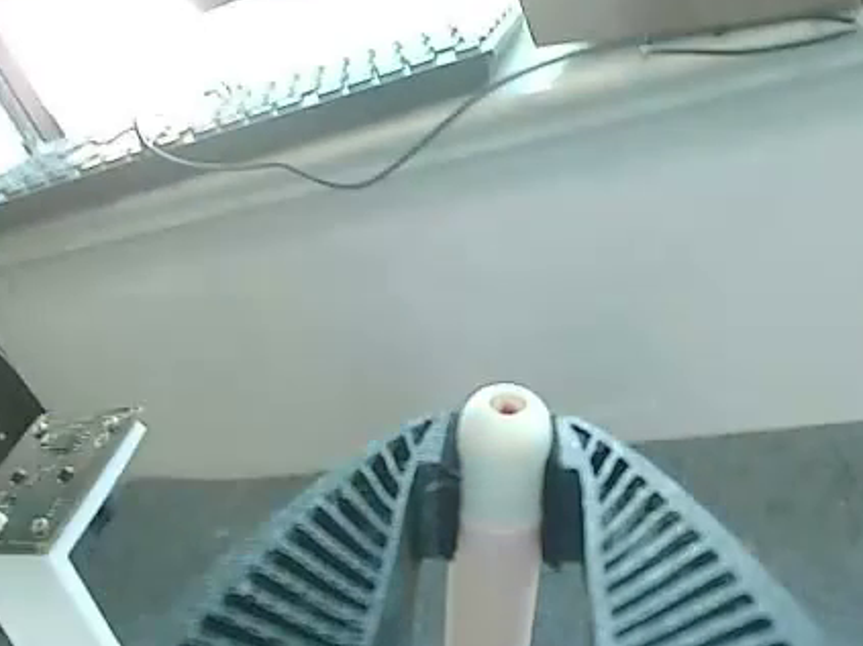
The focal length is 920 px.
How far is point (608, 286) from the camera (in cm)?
57.6
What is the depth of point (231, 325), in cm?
67.2
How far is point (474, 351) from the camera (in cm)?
63.6
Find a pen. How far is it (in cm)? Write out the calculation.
Position in the image: (494, 528)
Endpoints: (452, 564), (539, 571)
Apparent size = √((539 − 452)² + (571 − 564)²) = 87 px
Actual size ≈ 1.2 cm
Distance = focal length × actual size ÷ apparent size = 920 × 1.2 ÷ 87 = 12.7 cm
